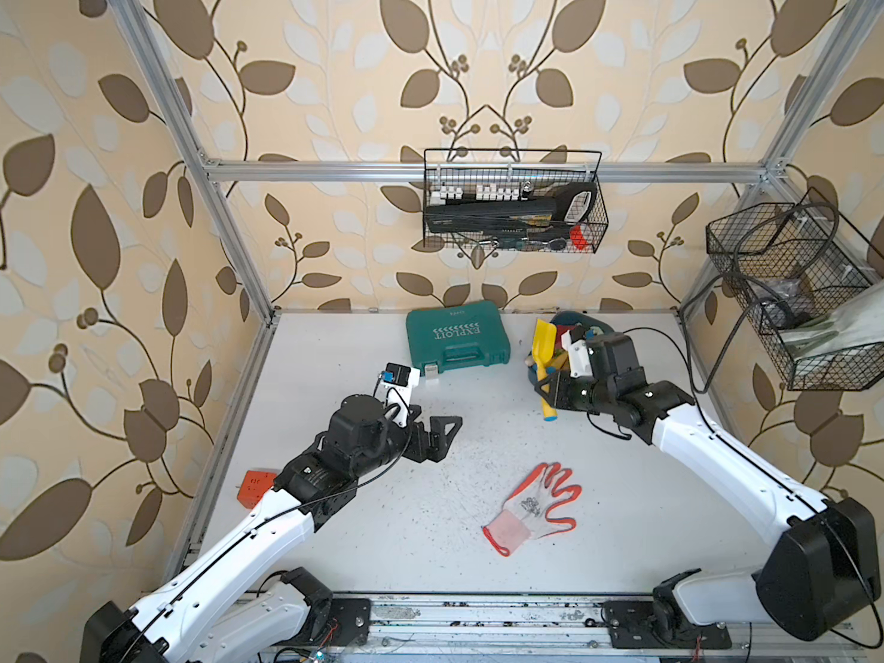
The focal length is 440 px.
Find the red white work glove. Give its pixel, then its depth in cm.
(523, 513), 86.6 cm
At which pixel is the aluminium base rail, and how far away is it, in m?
(373, 639), 0.740 m
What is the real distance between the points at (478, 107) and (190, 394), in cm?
83.1
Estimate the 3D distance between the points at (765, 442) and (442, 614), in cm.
78.1
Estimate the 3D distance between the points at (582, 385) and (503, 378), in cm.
37.9
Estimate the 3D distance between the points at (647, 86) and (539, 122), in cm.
20.4
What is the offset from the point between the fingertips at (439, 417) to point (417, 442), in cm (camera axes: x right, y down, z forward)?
-3.0, 2.3, -10.3
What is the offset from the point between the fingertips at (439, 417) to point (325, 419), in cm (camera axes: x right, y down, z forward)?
-14.0, -2.5, -19.6
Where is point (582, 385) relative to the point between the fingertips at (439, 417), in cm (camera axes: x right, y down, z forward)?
23.3, -5.7, -3.8
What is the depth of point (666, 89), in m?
0.827
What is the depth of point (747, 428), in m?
1.015
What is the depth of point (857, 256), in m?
0.738
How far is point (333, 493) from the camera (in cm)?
53.4
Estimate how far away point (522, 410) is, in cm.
104.0
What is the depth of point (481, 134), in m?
0.892
